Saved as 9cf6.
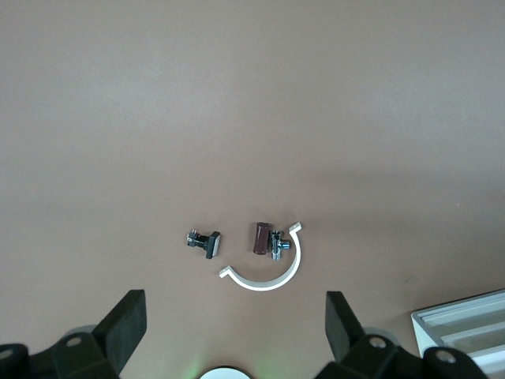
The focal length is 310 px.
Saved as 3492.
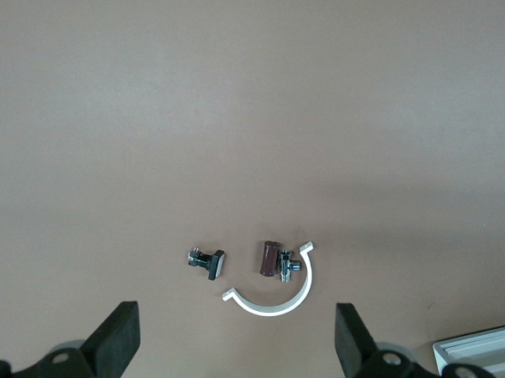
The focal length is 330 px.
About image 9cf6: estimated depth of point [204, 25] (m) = 0.558
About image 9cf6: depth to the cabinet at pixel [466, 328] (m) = 0.640
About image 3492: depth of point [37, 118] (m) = 0.610
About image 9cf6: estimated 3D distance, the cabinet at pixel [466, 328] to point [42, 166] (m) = 0.941
